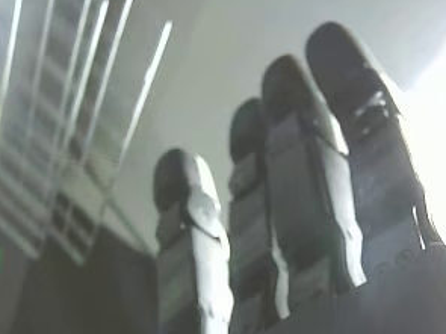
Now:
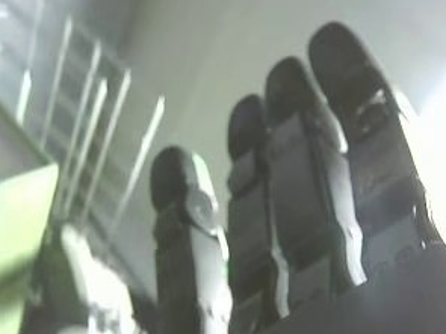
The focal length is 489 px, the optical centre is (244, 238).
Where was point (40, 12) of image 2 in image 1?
out of view
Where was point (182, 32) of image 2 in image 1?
out of view
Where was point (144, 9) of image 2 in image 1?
out of view
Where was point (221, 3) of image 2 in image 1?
out of view
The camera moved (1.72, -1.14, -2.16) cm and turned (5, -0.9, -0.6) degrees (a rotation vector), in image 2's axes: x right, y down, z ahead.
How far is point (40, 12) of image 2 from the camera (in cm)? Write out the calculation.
Same point in image 1: out of view, so can't triangulate
Depth by eye: about 34.9 cm
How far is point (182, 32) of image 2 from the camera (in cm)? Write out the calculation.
Same point in image 1: out of view, so can't triangulate
Depth by eye: about 44.0 cm
